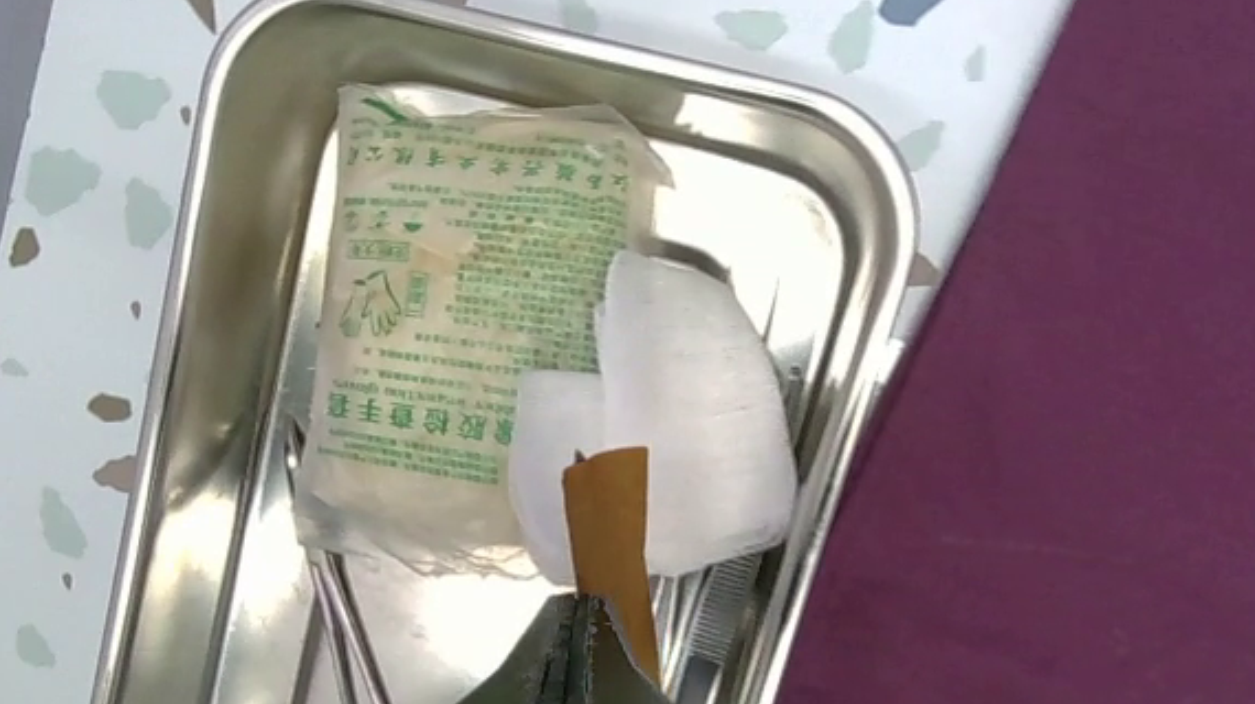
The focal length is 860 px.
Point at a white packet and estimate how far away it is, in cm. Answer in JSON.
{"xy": [478, 232], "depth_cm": 19.8}
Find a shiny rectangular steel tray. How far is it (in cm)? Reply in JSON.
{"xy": [787, 203], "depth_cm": 21.6}
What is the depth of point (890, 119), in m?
0.211
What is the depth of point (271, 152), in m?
0.212
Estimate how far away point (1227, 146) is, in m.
0.200
